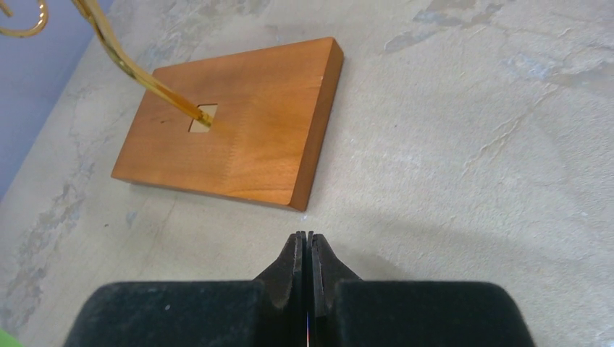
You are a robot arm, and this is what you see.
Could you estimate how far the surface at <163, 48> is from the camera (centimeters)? 37.8 cm
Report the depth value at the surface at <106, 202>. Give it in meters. 0.324 m
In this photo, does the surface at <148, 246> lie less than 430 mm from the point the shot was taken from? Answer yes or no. Yes
